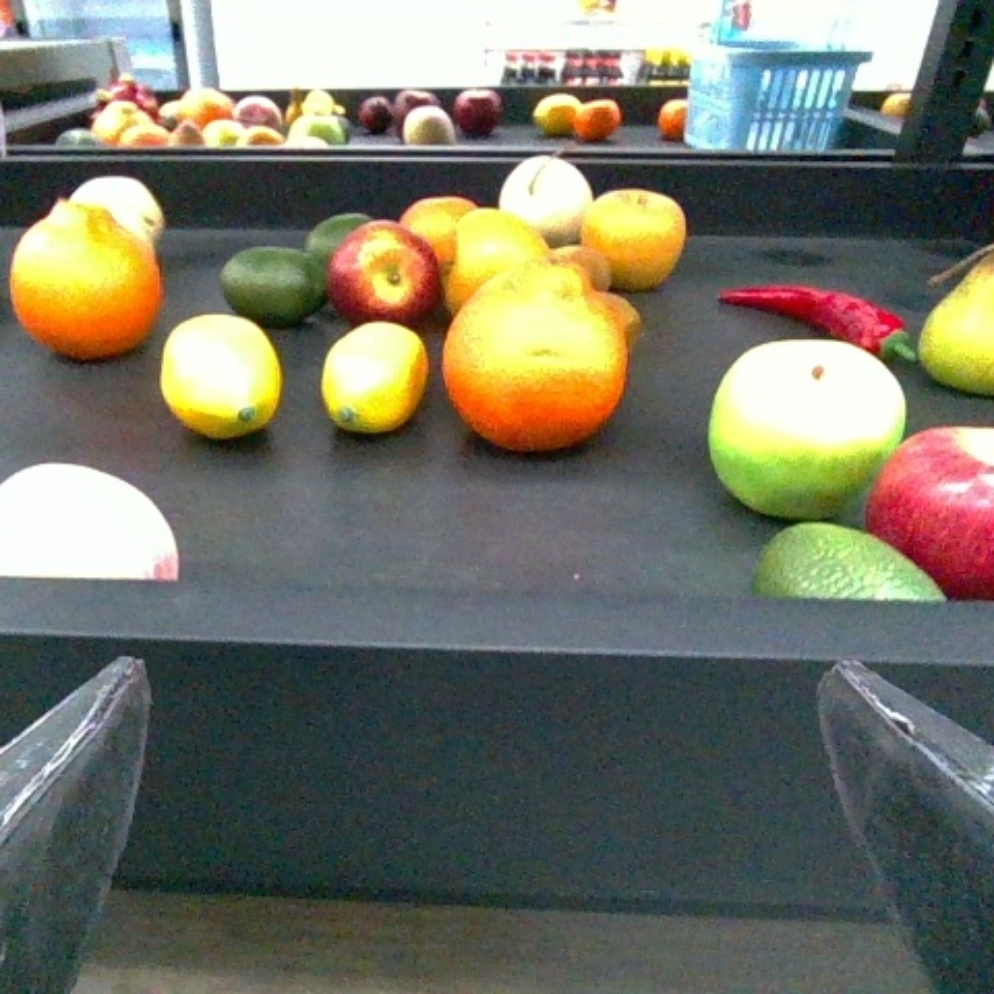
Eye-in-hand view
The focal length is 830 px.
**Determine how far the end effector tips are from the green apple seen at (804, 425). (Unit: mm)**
About 292 mm.

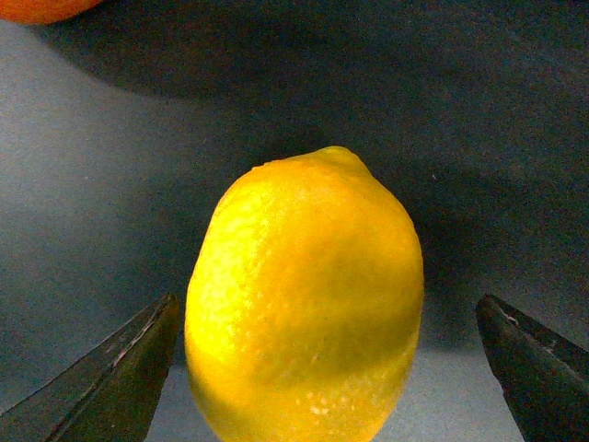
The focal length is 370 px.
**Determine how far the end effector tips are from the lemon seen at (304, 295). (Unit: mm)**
About 31 mm.

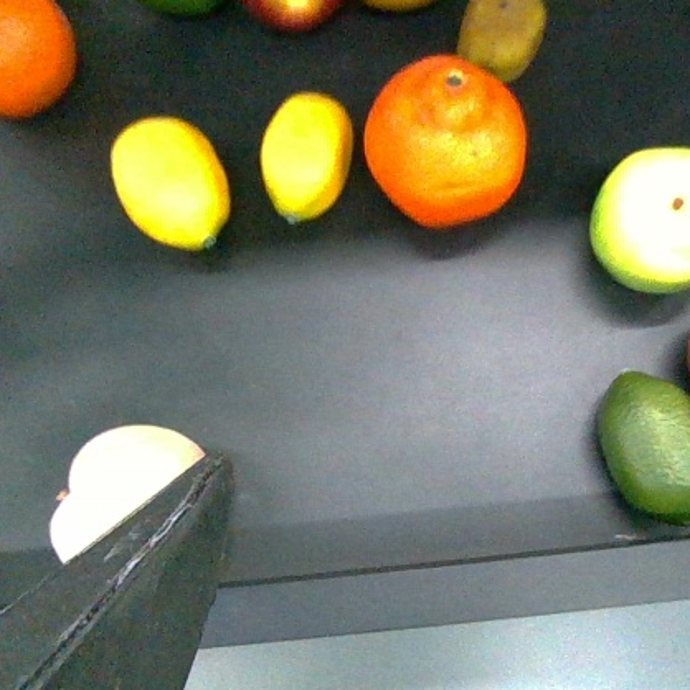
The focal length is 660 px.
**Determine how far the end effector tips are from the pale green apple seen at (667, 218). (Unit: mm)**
About 298 mm.

